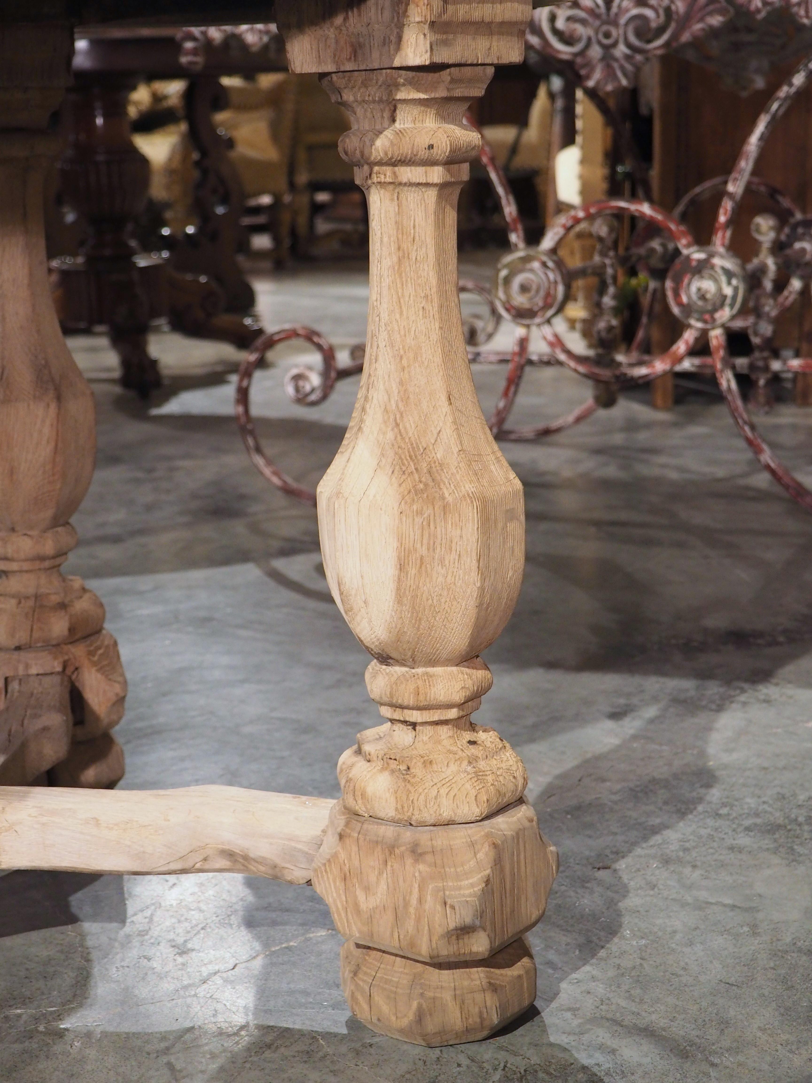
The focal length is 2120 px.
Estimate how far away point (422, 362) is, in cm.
144.3
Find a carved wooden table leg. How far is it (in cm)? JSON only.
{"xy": [214, 200], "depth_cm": 387.4}
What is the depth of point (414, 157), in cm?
142.0
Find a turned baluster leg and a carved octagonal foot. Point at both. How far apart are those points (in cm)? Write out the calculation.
Turned baluster leg: at (427, 606), depth ≈ 143.9 cm
Carved octagonal foot: at (436, 994), depth ≈ 147.6 cm
Offset across the image ≈ 27.1 cm
Depth offset = 147.6 - 143.9 = 3.7 cm
Total distance = √(offset across the image² + depth offset²) = √(27.1² + 3.7²) = 27.4 cm
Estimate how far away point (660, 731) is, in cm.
185.2
